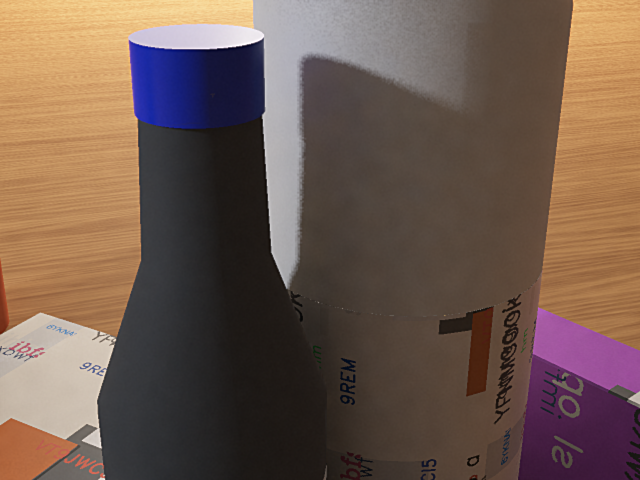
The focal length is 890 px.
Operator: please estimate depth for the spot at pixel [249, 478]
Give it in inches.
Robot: ~8.4 inches
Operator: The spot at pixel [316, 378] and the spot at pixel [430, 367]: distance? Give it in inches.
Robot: ~1.4 inches
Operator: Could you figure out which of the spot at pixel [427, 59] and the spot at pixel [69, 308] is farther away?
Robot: The spot at pixel [69, 308]
